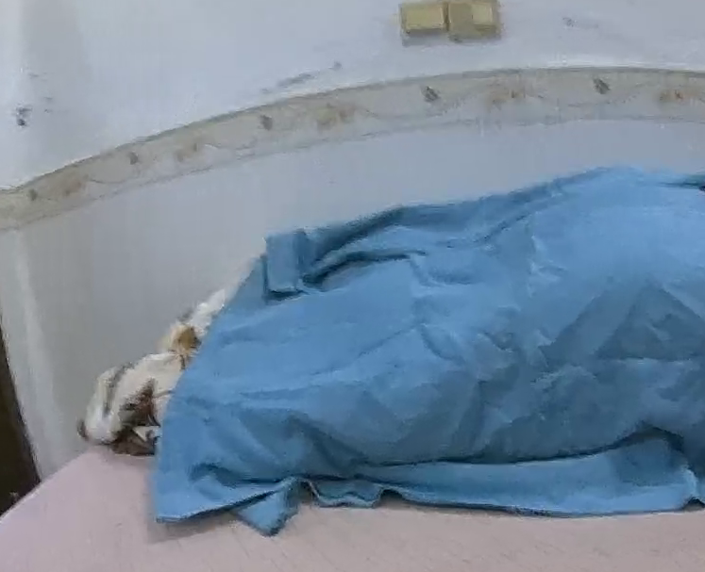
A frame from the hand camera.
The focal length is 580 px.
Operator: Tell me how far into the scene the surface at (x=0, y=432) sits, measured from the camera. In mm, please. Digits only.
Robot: 1106
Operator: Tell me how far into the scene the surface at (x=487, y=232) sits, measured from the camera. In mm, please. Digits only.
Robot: 905
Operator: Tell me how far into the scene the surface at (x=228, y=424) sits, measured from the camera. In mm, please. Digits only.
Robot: 732
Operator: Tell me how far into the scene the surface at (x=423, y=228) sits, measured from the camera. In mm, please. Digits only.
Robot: 968
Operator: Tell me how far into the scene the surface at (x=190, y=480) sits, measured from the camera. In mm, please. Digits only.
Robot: 707
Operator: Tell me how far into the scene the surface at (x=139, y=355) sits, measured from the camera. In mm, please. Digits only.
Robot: 1172
